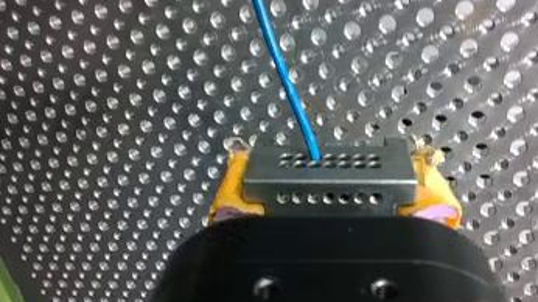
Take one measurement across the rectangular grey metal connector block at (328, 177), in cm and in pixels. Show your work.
Actual size ≈ 4.1 cm
Edge pixels: (244, 179), (414, 176)
Apparent size = √((414 - 244)² + (179 - 176)²) = 170 px
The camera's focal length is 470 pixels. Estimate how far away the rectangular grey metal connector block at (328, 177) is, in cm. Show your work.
Depth = focal length × actual size / apparent size = 470 × 4.1 / 170 = 11.3 cm
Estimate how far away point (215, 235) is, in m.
0.085
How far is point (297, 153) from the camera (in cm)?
12.2
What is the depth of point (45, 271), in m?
0.434
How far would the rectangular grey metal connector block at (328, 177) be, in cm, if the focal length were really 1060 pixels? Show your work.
Depth = focal length × actual size / apparent size = 1060 × 4.1 / 170 = 25.6 cm
